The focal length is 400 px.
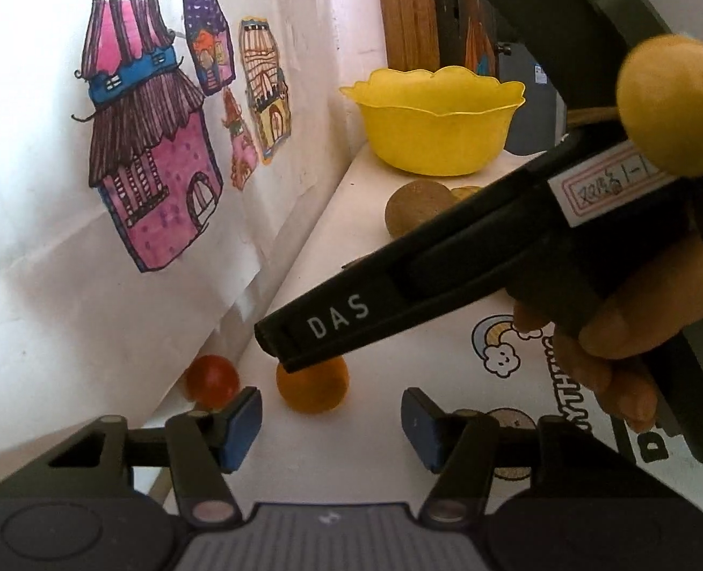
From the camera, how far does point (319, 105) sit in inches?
15.19

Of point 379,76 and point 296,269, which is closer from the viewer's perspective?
point 296,269

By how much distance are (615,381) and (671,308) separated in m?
0.035

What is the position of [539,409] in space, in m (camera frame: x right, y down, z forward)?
(0.088, 0.057, 0.164)

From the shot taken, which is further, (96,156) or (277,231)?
(277,231)

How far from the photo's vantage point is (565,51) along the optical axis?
7.0cm

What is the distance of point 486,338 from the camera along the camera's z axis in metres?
0.210

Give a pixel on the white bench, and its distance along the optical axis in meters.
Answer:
(381, 446), 0.158 meters

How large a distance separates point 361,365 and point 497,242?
0.134 metres

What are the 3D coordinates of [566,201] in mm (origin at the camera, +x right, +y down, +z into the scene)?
(45, -18, 73)

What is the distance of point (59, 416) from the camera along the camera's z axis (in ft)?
0.273

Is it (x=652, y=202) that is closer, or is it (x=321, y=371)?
(x=652, y=202)

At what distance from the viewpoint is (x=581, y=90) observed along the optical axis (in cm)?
7.2

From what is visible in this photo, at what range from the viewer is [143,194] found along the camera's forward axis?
13.0 cm

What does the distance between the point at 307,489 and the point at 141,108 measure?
16.1cm

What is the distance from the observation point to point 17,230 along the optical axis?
0.257 ft

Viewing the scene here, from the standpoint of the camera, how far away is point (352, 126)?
0.533m

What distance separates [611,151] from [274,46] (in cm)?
27.2
